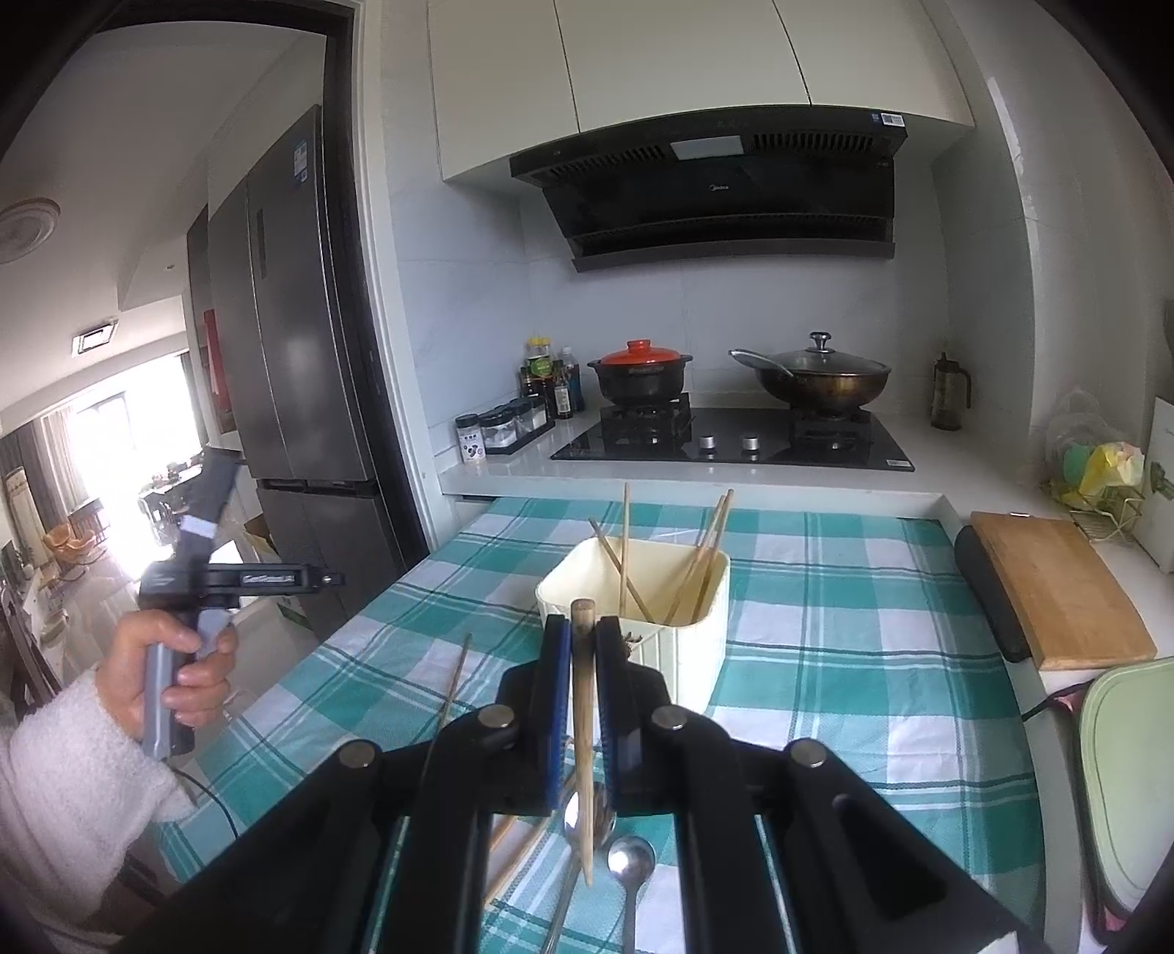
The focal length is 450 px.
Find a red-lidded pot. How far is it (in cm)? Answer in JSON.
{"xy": [637, 376], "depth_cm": 97.4}
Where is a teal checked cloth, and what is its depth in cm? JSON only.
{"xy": [862, 643], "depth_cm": 42.2}
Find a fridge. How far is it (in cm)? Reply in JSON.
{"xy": [312, 412], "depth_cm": 104.8}
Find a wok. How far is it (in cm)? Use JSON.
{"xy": [825, 379], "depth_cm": 74.8}
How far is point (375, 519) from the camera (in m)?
1.09
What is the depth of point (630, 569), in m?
0.47
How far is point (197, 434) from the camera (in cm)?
316.3
